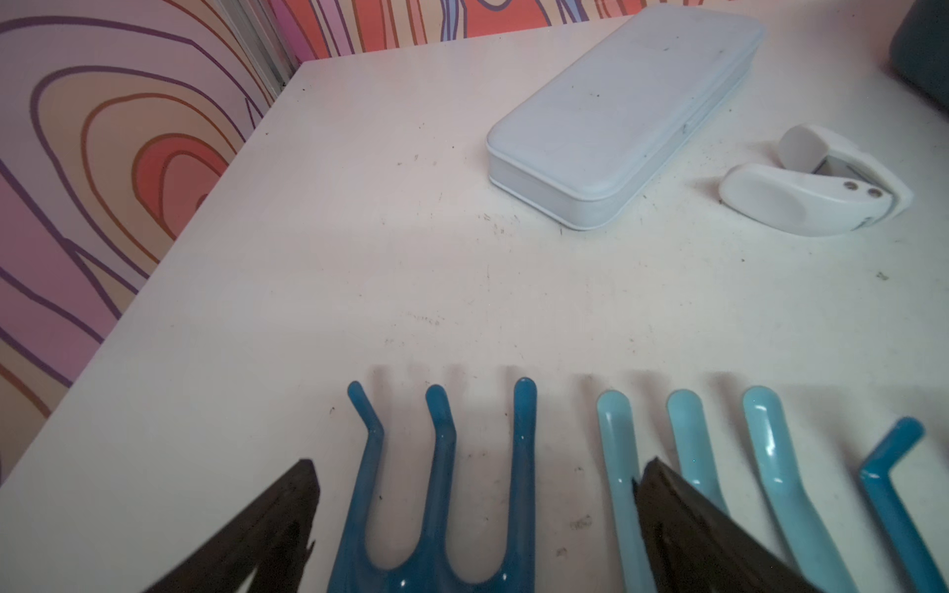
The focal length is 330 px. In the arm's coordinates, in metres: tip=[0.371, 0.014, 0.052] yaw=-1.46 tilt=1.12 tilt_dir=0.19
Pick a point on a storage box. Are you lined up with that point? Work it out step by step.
Storage box: pixel (581, 145)
Going straight down, the gripper lands at: (491, 498)
Error right in the image ≈ 0.058 m
Error up in the image ≈ 0.153 m
Image right, in the arm's axes = (cos(yaw), sin(yaw)) = (cos(-1.46), sin(-1.46)) = (0.111, -0.994)
Image up, in the arm's axes = (-sin(yaw), cos(yaw)) = (0.994, 0.111)
Move = error right × image right + error up × image up = 0.058 × (0.111, -0.994) + 0.153 × (0.994, 0.111) = (0.159, -0.041) m
New position = tip + move = (0.371, 0.014) + (0.159, -0.041) = (0.530, -0.027) m
Length of the move = √(0.159² + (-0.041)²) = 0.164 m
Lined up (within 0.02 m)? 0.164 ≥ 0.02, so no
